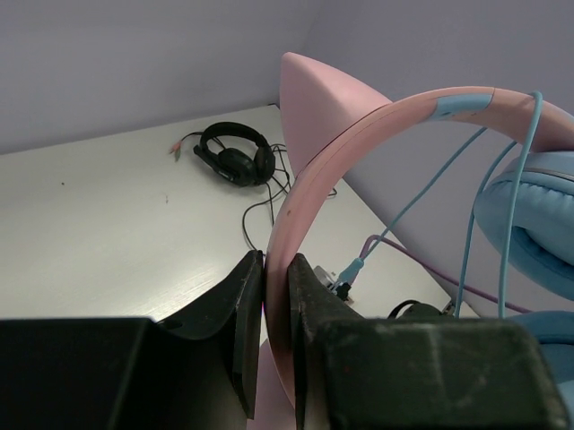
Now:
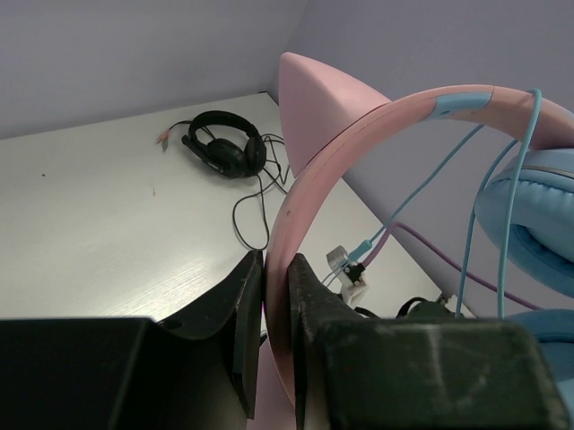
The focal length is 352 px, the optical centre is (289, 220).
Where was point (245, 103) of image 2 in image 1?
[254, 115]
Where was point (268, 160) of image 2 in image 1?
[277, 169]
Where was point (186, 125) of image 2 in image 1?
[198, 136]
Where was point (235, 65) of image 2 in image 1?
[245, 79]
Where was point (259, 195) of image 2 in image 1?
[268, 203]
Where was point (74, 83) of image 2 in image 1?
[93, 97]
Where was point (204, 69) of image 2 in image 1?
[214, 82]
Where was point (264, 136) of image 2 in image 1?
[273, 146]
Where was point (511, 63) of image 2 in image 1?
[513, 70]
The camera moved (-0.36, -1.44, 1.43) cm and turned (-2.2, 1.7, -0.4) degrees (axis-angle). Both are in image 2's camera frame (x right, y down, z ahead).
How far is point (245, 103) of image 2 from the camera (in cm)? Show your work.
In image 1: (254, 115)
Lens distortion: small
With the camera's turn undone = (254, 115) rotated by (2.2, -1.7, 0.4) degrees = (244, 99)
Parallax in y = 99 - 103 = -4 px, too small to triangulate
Depth ≈ 91.2 cm
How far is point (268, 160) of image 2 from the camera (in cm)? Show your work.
In image 1: (277, 169)
Lens distortion: small
With the camera's turn undone = (277, 169) rotated by (2.2, -1.7, 0.4) degrees = (267, 155)
Parallax in y = 155 - 160 = -5 px, too small to triangulate
Depth ≈ 82.8 cm
